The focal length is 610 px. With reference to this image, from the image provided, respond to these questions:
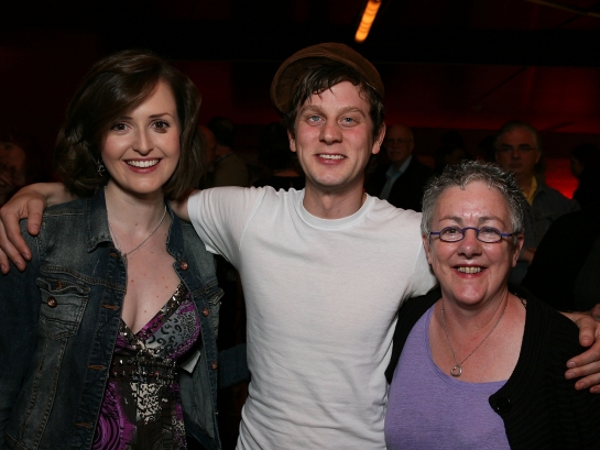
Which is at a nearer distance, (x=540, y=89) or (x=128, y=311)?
(x=128, y=311)

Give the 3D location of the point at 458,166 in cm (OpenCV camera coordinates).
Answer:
(50, -18, 194)

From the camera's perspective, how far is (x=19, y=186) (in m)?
3.66

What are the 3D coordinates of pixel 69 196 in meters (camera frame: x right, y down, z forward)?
(-0.79, -0.10, 2.11)

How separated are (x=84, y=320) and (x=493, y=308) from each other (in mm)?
1244

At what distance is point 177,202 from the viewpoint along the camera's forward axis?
88.1 inches

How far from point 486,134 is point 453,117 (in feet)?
3.21

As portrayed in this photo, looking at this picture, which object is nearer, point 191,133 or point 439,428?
point 439,428

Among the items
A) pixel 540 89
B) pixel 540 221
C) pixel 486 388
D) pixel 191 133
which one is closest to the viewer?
pixel 486 388

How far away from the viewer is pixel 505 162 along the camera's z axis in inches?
163

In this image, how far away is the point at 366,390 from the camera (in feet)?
6.17

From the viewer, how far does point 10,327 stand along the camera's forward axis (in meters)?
1.76

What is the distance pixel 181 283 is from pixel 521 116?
959cm

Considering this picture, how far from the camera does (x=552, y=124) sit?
10.9 meters

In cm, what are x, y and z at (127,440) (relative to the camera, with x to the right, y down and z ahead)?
(-52, 65, 185)

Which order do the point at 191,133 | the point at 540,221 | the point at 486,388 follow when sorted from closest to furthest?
1. the point at 486,388
2. the point at 191,133
3. the point at 540,221

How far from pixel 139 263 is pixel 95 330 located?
283 millimetres

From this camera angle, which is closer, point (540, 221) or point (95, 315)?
point (95, 315)

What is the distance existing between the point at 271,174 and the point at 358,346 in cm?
247

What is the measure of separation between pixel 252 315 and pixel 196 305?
19cm

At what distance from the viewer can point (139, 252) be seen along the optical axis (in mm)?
2062

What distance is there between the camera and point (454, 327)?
6.34ft

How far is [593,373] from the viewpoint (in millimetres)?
1681
